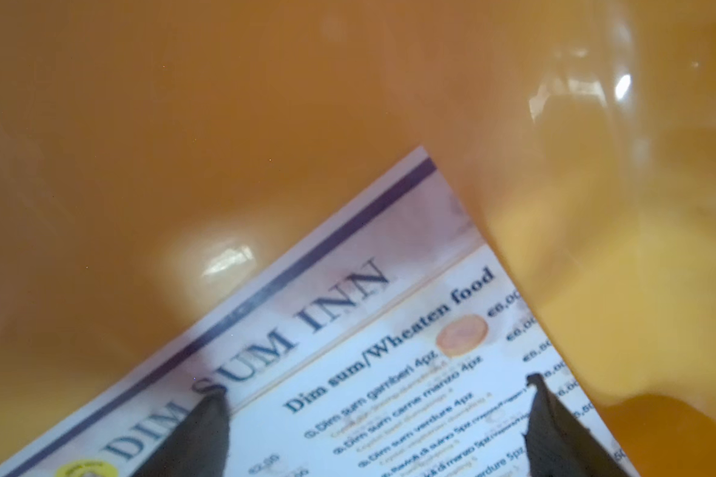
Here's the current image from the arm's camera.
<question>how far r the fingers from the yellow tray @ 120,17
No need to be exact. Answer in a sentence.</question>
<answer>Measured at the fingertips, my distance to the yellow tray @ 120,17 is 9 centimeters.</answer>
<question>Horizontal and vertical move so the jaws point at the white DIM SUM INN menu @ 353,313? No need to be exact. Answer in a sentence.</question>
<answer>The in-plane displacement between the gripper axis and the white DIM SUM INN menu @ 353,313 amounts to 1 centimeter to the left and 2 centimeters up.</answer>
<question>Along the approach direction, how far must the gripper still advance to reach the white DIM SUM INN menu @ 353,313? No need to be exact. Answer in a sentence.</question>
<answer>The remaining forward travel before the fingers are even with the white DIM SUM INN menu @ 353,313 is 1 centimeter.</answer>
